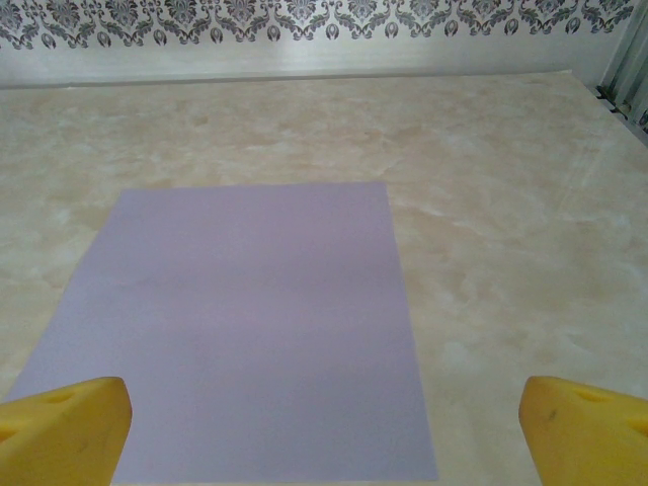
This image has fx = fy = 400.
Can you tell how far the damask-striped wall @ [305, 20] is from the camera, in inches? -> 15.6
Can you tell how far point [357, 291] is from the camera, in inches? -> 8.9
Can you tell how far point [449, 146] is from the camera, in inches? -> 12.8
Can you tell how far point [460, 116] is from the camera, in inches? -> 14.2
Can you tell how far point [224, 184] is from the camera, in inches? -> 11.7
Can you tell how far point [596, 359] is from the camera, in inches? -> 7.5
